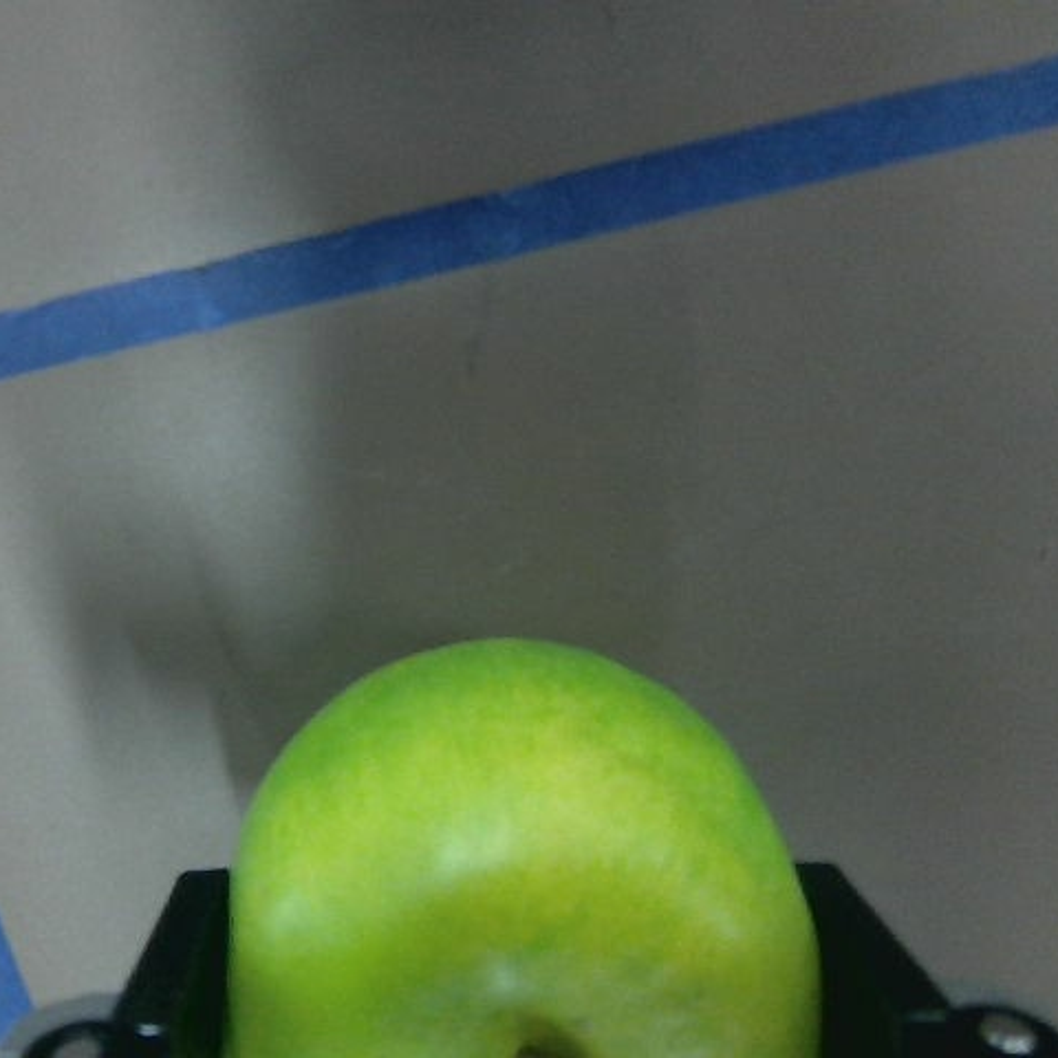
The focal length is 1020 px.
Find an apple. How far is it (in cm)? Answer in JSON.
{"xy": [508, 854], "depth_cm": 12.2}
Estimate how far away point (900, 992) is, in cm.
11.3
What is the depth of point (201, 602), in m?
0.171
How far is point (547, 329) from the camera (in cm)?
16.1
